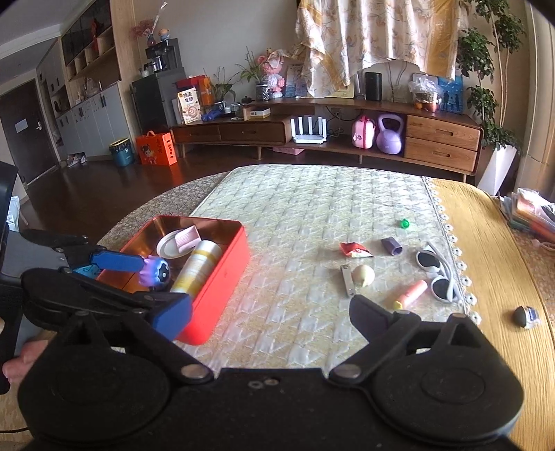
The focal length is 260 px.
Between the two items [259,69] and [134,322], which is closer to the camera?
[134,322]

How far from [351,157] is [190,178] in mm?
1252

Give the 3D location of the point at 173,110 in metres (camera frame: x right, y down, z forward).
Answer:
(-0.932, -1.189, 2.104)

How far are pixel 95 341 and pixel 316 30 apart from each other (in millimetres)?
1933

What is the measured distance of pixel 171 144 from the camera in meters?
2.163

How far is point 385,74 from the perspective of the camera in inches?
56.94

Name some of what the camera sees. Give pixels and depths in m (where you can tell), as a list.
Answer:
- pink tube (411, 294): 0.297 m
- wooden sideboard (347, 128)
- red packet (354, 250): 0.369 m
- purple cap (392, 246): 0.374 m
- red tin (222, 278): 0.324 m
- purple toy (156, 271): 0.339 m

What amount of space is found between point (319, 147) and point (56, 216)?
2.506 m

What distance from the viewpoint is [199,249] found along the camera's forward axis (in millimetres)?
358

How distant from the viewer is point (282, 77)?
1.764 metres

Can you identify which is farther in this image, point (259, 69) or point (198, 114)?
point (198, 114)

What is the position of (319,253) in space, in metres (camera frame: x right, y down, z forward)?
(0.074, 0.026, 0.403)

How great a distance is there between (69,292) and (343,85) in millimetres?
1887

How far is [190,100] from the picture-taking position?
6.651ft

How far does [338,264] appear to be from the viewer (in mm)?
379

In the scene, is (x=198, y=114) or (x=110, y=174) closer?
(x=198, y=114)

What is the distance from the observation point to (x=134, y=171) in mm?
2319

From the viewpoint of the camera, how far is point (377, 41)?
123.6 centimetres
